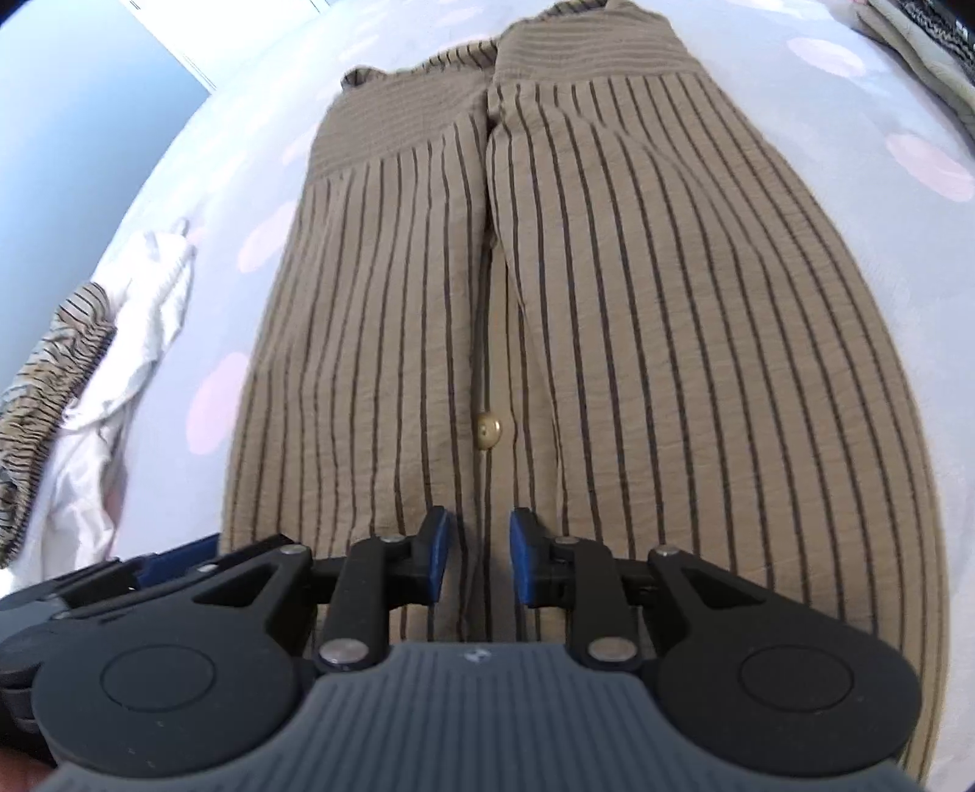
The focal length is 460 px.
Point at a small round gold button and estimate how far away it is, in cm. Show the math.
Position in the image: (488, 430)
Opposite edges: (489, 412), (489, 449)
Span in the image = 449 − 412 = 37 px
True span ≈ 1.2 cm
Distance from the camera = focal length × true span / span in the image = 460 × 1.2 / 37 = 14.9 cm
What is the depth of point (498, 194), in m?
0.161
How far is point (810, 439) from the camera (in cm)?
9.7
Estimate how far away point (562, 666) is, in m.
0.051
